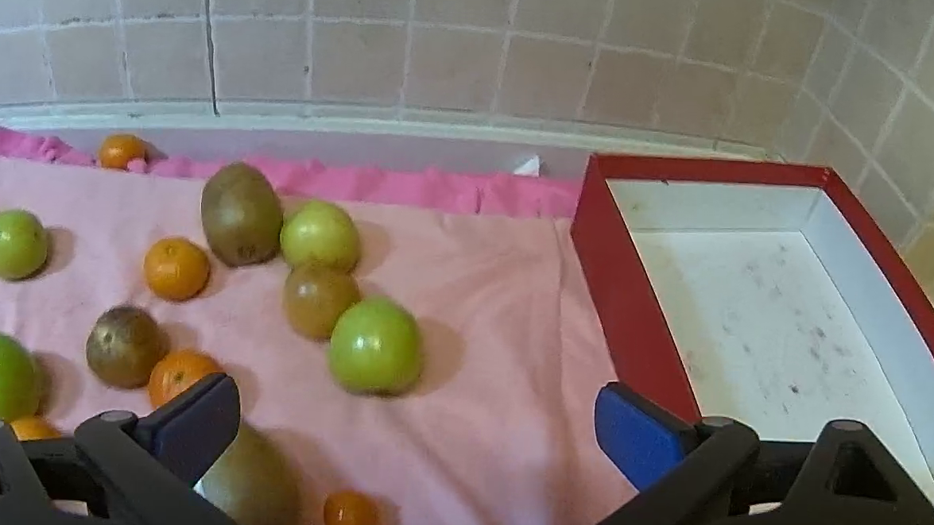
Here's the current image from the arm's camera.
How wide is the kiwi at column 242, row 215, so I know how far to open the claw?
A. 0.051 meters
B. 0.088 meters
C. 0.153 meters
A.
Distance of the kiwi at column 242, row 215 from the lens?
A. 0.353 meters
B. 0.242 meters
A.
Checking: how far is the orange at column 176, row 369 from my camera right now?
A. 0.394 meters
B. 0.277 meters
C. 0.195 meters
B.
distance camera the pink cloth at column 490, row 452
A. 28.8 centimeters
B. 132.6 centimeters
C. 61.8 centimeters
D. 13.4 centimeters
A.
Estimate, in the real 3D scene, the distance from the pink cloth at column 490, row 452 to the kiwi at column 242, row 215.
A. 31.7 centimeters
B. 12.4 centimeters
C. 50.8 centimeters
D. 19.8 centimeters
D.
